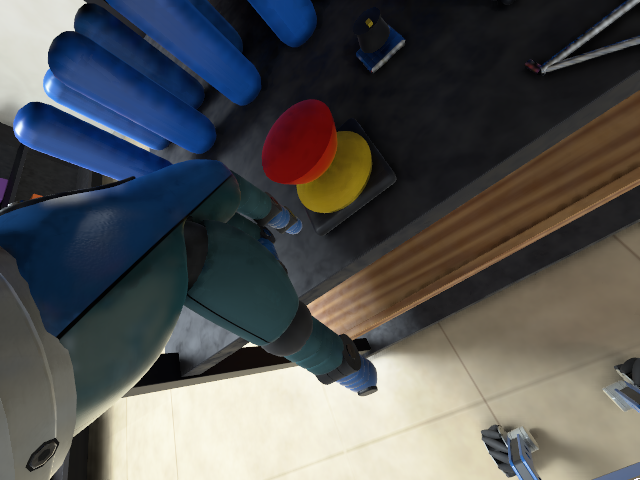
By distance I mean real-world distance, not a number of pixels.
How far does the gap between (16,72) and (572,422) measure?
203.90 inches

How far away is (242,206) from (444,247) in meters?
0.635

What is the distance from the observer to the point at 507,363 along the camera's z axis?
0.925 metres

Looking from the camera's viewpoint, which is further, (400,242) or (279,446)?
(279,446)

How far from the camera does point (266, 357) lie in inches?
26.55

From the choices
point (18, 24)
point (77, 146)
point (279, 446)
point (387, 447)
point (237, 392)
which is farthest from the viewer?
point (18, 24)

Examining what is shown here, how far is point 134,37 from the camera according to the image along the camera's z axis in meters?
0.569

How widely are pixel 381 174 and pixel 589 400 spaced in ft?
3.271

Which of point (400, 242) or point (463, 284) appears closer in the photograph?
point (400, 242)

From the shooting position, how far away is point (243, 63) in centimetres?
51.5

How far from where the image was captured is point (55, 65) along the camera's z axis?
1.379 feet

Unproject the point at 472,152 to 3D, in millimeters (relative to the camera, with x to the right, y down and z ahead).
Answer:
(167, -96, 305)

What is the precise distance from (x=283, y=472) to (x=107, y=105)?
1545mm

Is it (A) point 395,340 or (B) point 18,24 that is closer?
(A) point 395,340

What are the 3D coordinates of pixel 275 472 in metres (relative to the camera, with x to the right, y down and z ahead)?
(-0.209, 1.092, 1.306)

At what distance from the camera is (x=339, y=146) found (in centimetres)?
37.5

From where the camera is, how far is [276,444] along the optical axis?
4.394 feet

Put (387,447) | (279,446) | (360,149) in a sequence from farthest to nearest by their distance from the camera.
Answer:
1. (279,446)
2. (387,447)
3. (360,149)

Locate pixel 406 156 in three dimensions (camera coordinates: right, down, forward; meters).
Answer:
(0.109, -0.105, 0.350)

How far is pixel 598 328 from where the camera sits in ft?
2.709

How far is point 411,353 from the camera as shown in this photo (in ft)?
3.606

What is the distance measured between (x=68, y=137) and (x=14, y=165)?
12.377 feet

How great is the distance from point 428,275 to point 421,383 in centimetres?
59.9
